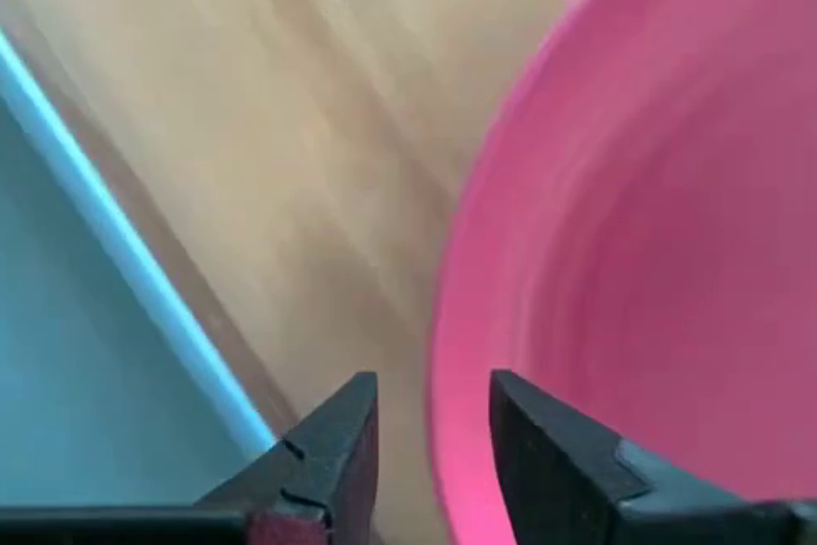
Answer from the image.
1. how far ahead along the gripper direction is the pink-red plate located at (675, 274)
Close to 4.2 cm.
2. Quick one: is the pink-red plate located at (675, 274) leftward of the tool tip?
nope
